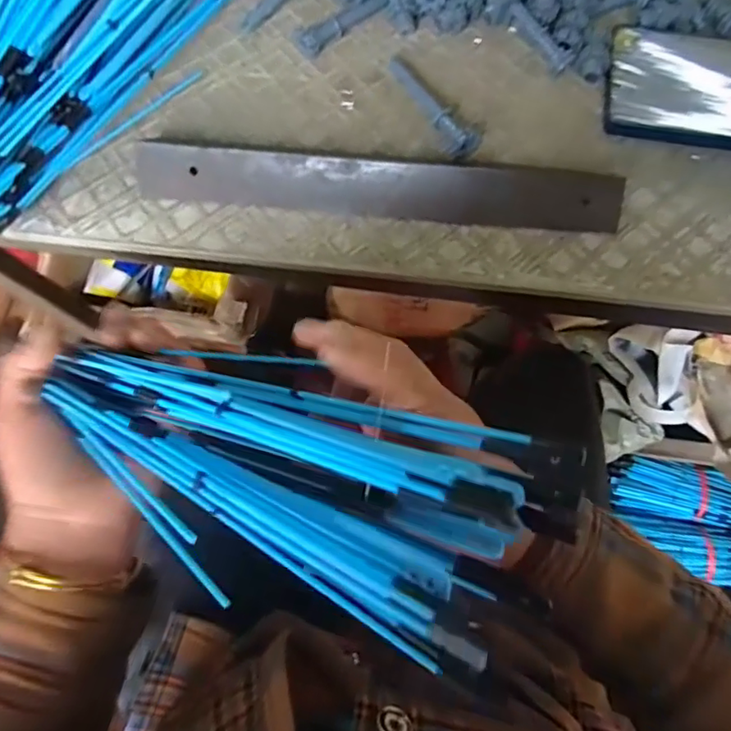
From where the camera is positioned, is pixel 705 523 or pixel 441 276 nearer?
pixel 441 276

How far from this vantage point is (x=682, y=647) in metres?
0.246

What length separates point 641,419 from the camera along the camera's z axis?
854mm

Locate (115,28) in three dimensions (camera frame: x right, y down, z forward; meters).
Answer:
(-0.166, -0.228, 0.368)

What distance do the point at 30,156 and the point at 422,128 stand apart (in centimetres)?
25.5

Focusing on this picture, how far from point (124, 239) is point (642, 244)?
1.121 ft

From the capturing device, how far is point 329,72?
1.285 ft

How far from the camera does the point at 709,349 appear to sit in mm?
807

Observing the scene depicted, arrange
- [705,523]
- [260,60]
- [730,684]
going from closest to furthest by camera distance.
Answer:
[730,684] → [260,60] → [705,523]

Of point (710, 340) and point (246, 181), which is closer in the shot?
point (246, 181)

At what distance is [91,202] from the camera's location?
37.3 cm

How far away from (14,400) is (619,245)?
361mm

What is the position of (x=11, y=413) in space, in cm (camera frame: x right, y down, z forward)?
(-17.3, 2.2, 28.9)

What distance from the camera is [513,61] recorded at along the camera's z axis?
15.23 inches

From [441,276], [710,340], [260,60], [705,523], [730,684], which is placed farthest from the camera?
[705,523]

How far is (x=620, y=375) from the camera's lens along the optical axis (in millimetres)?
867

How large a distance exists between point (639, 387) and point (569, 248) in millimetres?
600

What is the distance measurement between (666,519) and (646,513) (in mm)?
36

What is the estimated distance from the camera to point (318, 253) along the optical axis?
1.163ft

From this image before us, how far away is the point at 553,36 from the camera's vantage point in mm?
368

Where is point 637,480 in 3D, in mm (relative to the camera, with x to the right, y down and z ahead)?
(475, 196, 910)

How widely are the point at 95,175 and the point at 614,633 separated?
1.351 ft

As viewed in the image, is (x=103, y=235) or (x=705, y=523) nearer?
(x=103, y=235)
